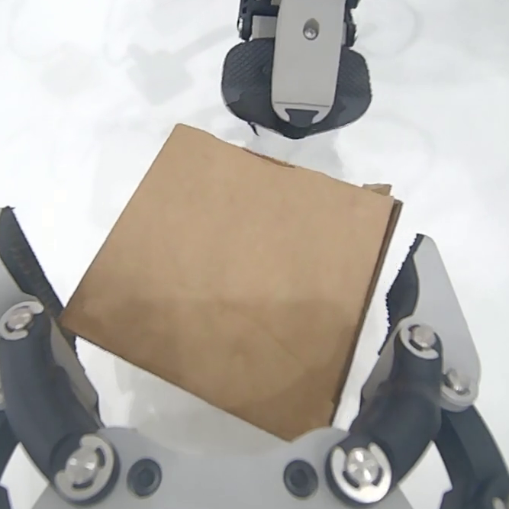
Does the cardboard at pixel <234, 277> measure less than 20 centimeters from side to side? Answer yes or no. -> yes
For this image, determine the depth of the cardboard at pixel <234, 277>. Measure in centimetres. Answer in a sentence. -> In camera coordinates, the cardboard at pixel <234, 277> has a depth of 10.5 centimeters.
